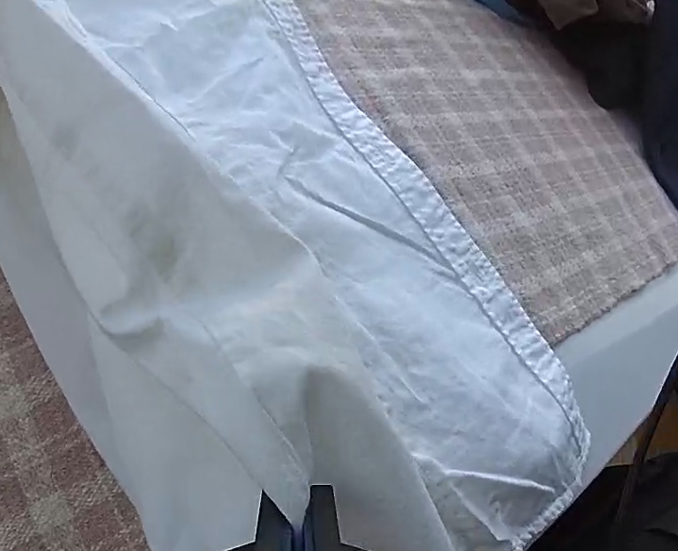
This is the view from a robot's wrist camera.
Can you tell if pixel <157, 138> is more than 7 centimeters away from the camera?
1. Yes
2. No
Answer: 1
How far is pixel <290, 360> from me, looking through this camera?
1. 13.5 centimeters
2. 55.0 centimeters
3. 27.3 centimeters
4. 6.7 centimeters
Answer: 1
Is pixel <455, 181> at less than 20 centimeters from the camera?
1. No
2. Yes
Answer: 1
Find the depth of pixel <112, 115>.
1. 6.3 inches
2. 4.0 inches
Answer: 1
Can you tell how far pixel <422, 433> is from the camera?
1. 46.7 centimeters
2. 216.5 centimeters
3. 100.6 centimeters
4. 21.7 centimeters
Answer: 4
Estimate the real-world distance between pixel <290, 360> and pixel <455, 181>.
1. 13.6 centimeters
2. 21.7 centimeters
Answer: 2
